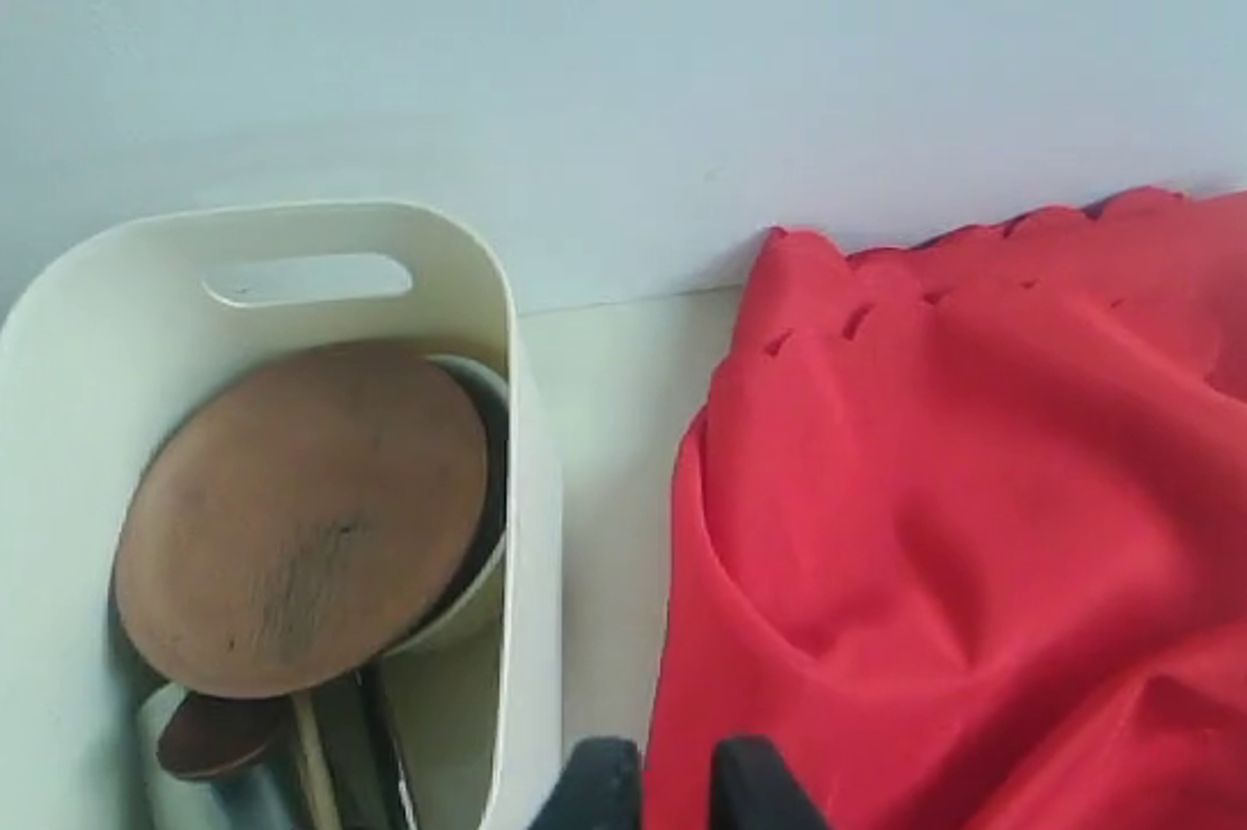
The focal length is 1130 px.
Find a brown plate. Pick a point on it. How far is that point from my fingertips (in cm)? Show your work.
Where the fingertips would meet: at (684, 822), depth ≈ 12.0 cm
Brown plate: at (303, 517), depth ≈ 43.0 cm
Forward = object depth - fingertip depth = 43.0 - 12.0 = 31.0 cm
Right of the fingertips ≈ -14.0 cm
Down from the fingertips ≈ -2.9 cm
Straight-line distance = √(forward² + right² + down²) = √(31.0² + (-14.0)² + (-2.9)²) = 34.1 cm
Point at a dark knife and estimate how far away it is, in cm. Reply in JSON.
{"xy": [395, 792], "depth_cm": 42.2}
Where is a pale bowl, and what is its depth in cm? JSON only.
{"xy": [487, 459], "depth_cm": 42.6}
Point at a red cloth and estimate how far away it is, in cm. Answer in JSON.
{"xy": [1018, 576], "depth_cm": 41.8}
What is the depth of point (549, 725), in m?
0.41
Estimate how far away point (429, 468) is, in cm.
43.0
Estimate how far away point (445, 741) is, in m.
0.45
